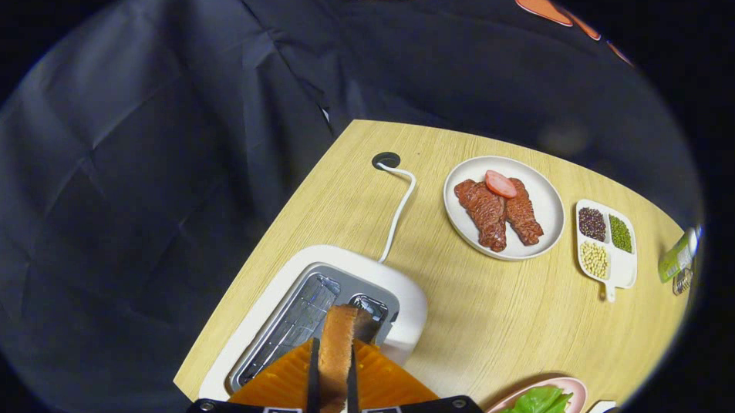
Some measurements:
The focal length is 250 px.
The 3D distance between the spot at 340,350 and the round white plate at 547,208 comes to 391 mm.
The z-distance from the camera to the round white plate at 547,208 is 334 mm.
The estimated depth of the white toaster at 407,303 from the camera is 154 mm.
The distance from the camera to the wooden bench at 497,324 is 258 mm.
